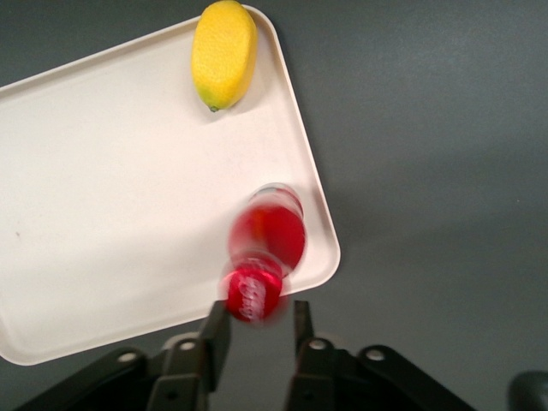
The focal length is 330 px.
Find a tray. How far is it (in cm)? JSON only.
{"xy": [111, 171], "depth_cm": 30.8}
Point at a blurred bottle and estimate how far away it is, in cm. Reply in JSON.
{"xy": [265, 235], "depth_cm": 17.6}
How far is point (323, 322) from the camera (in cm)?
33.4
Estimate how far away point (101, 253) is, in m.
0.322
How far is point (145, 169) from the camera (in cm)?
30.7
